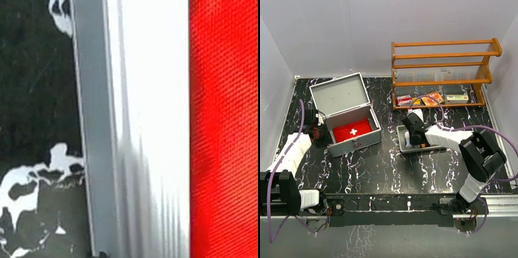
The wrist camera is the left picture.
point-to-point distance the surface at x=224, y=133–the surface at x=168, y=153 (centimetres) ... 6.1
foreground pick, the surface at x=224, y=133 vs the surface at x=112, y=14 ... surface at x=112, y=14
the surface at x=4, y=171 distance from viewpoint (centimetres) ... 20.1
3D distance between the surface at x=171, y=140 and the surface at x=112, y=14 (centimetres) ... 2.9
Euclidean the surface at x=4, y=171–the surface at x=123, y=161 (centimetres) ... 9.9
